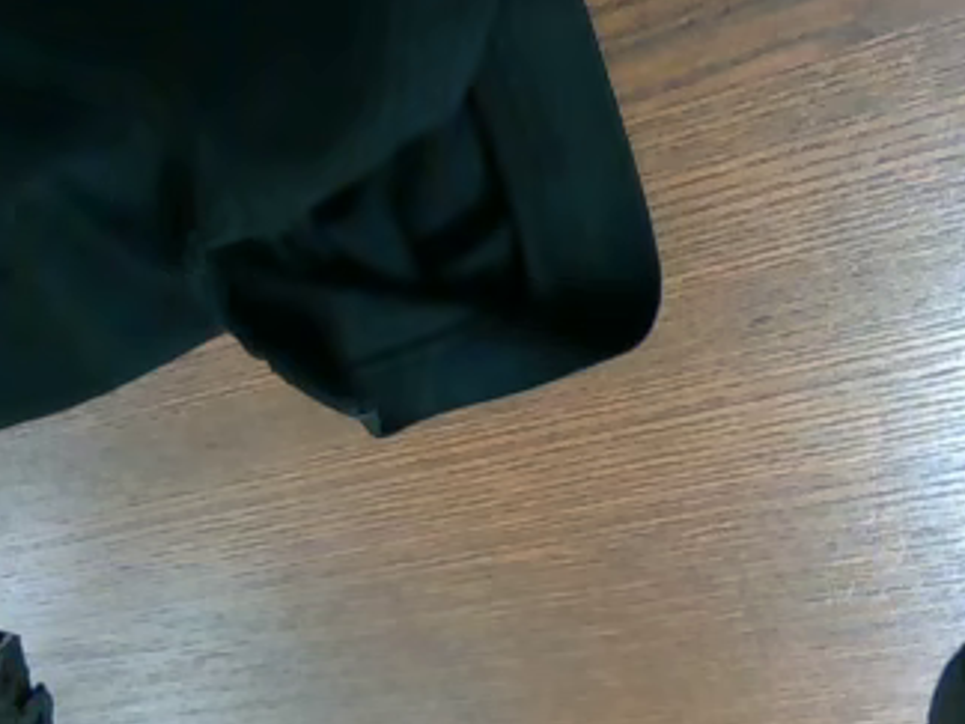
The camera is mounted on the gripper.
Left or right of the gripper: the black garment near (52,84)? Easy: left.
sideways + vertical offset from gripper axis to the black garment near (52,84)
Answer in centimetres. Shift 9.4 centimetres left and 3.3 centimetres up.
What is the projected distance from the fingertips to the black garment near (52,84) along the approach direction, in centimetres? 14.0 centimetres.
